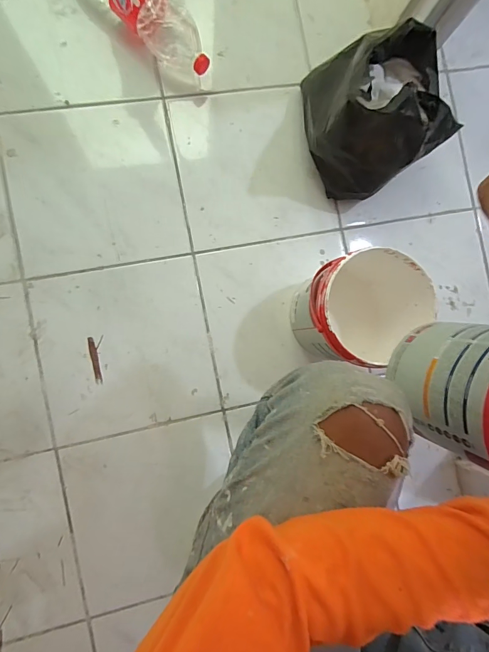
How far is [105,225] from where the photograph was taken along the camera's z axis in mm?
649

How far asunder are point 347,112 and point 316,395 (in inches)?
17.48

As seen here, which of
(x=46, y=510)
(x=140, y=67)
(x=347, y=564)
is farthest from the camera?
(x=140, y=67)

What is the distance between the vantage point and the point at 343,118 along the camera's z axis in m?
0.544

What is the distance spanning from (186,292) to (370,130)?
1.303ft

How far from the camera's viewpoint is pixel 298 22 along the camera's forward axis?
2.360 feet

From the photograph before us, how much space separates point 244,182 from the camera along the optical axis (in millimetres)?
678

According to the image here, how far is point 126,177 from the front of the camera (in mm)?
664

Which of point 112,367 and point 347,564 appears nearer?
point 347,564

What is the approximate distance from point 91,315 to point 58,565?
1.425ft

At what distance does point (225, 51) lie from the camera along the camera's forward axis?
0.696m

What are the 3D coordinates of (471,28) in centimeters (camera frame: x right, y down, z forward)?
(47.8, -62.6, 75.7)

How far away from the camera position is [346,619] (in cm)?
21.4

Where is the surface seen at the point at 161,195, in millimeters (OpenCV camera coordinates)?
(-156, -245, 667)

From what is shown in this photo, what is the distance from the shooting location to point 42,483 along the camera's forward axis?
1.984ft

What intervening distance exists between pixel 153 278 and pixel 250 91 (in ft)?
1.386

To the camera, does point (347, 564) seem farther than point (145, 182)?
No

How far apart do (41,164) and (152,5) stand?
1.091 ft

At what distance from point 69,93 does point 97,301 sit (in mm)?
374

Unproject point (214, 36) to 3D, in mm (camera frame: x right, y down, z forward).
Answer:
(-58, -564, 695)

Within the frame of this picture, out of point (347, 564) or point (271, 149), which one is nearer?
point (347, 564)

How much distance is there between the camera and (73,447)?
615 millimetres

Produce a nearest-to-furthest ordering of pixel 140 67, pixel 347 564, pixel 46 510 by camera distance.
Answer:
pixel 347 564, pixel 46 510, pixel 140 67
